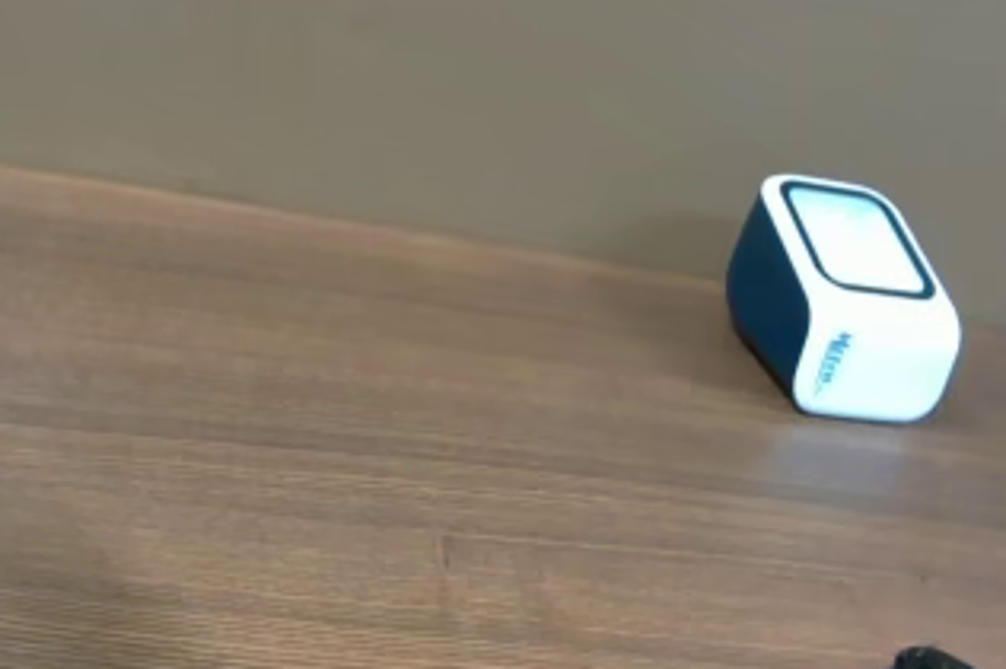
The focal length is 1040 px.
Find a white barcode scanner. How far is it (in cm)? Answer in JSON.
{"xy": [835, 291], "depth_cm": 51.7}
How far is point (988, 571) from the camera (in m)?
0.440
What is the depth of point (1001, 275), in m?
0.679
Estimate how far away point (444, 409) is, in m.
0.466
